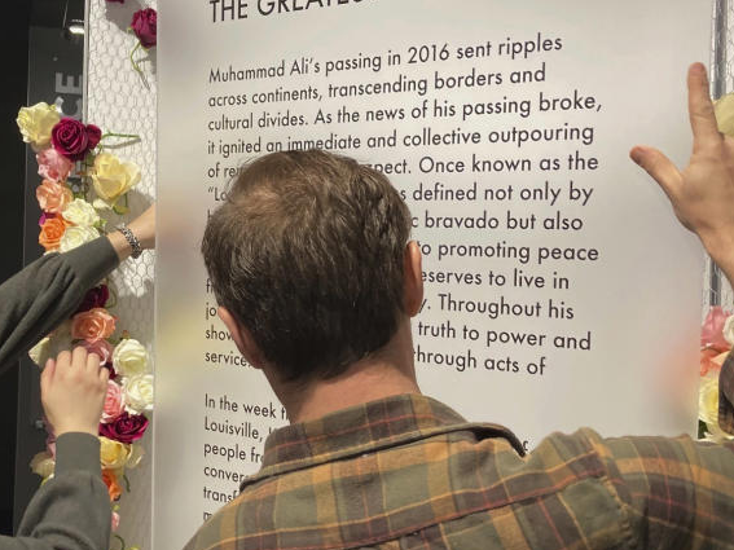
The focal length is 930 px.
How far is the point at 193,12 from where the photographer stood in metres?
1.86

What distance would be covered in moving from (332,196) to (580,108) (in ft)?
2.36

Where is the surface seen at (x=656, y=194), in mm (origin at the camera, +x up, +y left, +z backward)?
(115, -417, -1401)

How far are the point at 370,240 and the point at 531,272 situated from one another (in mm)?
690

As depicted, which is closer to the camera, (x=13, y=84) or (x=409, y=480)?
(x=409, y=480)

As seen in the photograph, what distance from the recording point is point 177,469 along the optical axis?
1.91m

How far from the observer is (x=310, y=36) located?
5.57 ft

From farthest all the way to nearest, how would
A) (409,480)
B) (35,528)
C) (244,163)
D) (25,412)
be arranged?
(25,412)
(244,163)
(35,528)
(409,480)

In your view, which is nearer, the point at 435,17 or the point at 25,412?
the point at 435,17

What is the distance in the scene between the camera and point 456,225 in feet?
5.12

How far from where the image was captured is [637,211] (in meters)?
1.41

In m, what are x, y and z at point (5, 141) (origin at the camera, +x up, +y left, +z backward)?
(0.58, 1.57, -3.94)

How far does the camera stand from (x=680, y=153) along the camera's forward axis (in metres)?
1.38

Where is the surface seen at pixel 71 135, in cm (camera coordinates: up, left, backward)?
(31, 66, -202)

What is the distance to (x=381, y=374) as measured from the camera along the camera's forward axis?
847 millimetres

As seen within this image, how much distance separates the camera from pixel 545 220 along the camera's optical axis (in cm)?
148

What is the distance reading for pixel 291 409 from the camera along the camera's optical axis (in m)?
0.86

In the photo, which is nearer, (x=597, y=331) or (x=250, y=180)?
(x=250, y=180)

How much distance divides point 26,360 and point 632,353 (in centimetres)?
291

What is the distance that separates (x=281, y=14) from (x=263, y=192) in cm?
95

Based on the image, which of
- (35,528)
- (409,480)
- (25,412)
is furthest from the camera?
(25,412)

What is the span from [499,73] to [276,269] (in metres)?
0.81

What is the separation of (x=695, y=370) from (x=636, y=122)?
14.6 inches
